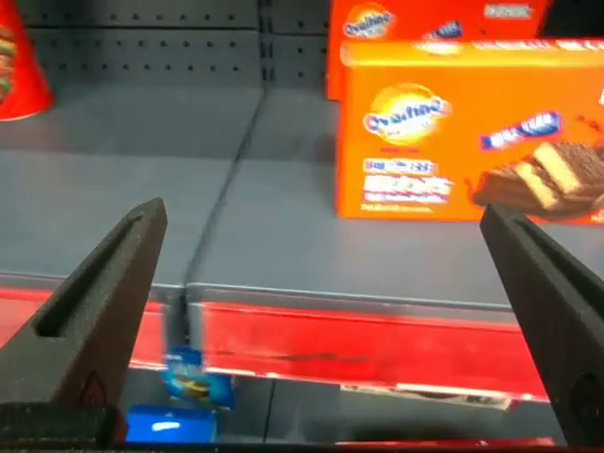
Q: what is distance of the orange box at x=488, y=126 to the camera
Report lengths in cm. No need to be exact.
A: approximately 23 cm
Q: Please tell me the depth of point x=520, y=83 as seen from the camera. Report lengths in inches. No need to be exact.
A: approximately 8 in
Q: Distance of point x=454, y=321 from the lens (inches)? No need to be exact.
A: approximately 9 in
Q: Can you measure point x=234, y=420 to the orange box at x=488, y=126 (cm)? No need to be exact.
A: approximately 51 cm
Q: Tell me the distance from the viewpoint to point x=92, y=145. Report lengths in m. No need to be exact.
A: approximately 0.35 m
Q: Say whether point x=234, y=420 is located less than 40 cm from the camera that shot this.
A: no
